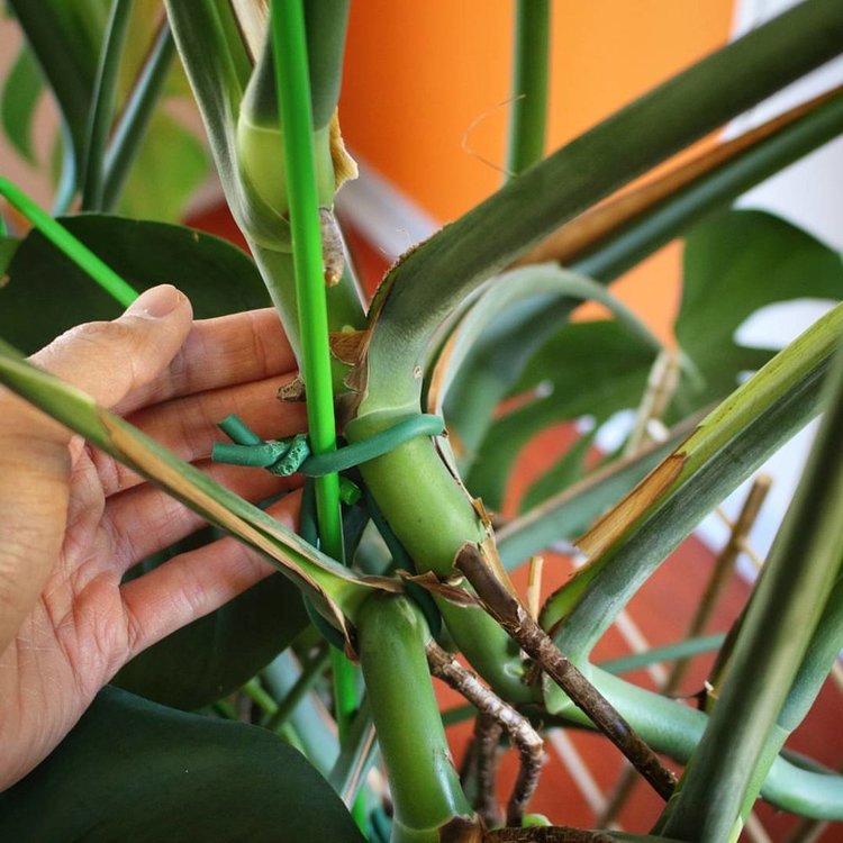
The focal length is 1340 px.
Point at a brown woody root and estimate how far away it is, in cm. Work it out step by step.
Location: (561, 669)
Edges: (458, 554), (671, 792)
Size in pixels = sqrt((671 - 458)^2 + (792 - 554)^2) = 319 px
Actual size: about 9.8 cm
Distance = focal length * actual size / size in pixels = 1340 * 9.8 / 319 = 41.2 cm
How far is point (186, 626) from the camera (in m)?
0.53
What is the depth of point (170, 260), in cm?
52.4
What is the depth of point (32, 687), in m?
0.47
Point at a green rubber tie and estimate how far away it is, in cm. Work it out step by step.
Location: (308, 461)
Edges: (211, 456), (443, 429)
Size in pixels = sqrt((443 - 211)^2 + (456 - 429)^2) = 234 px
Actual size: about 7.3 cm
Distance = focal length * actual size / size in pixels = 1340 * 7.3 / 234 = 41.8 cm
